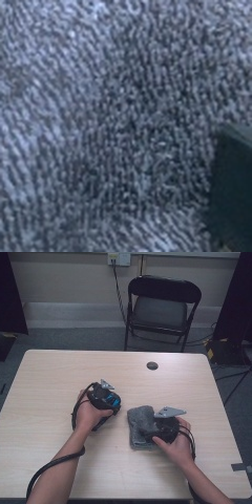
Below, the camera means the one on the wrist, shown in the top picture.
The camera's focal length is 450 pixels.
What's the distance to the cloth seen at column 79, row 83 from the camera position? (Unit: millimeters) 96
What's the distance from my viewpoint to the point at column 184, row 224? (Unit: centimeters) 9.6
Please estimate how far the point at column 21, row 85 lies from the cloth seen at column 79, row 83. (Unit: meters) 0.012
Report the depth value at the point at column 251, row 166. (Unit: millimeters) 87
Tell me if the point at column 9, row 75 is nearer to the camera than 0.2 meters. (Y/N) Y.
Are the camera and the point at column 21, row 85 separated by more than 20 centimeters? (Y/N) N.
